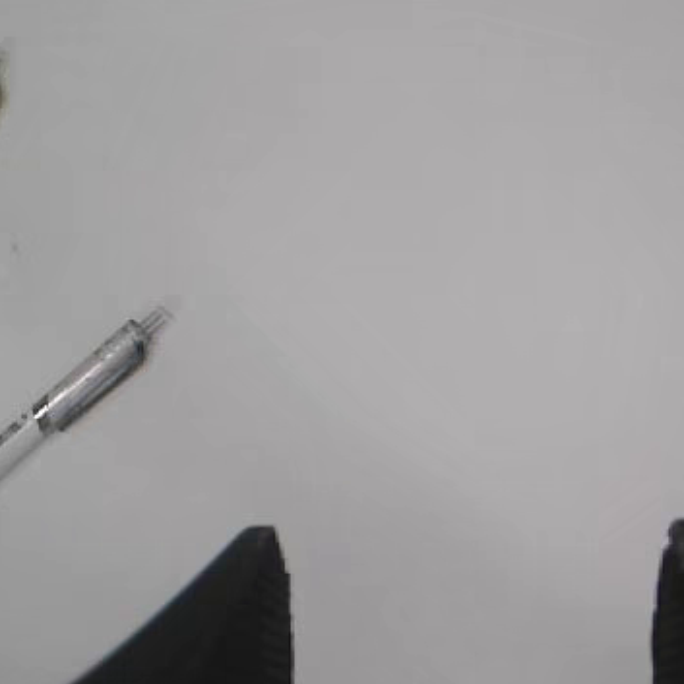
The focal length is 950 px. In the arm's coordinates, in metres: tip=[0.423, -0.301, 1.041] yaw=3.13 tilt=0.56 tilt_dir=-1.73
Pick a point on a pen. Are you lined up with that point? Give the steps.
Pen: at (119, 357)
Spot straight below the gripper: (393, 498)
Offset right in the picture ≈ -0.108 m
Offset up in the picture ≈ 0.055 m
Picture right, in the arm's axes = (cos(yaw), sin(yaw)) = (cos(3.13), sin(3.13)) = (-1.000, 0.012)
Picture up, in the arm's axes = (-sin(yaw), cos(yaw)) = (-0.012, -1.000)
Move = offset right × picture right + offset up × picture up = -0.108 × (-1.000, 0.012) + 0.055 × (-0.012, -1.000) = (0.107, -0.056) m
New position = tip + move = (0.423, -0.301) + (0.107, -0.056) = (0.530, -0.357) m
Length of the move = √(0.107² + (-0.056)²) = 0.121 m
Lined up (within 0.02 m)? 0.121 ≥ 0.02, so no
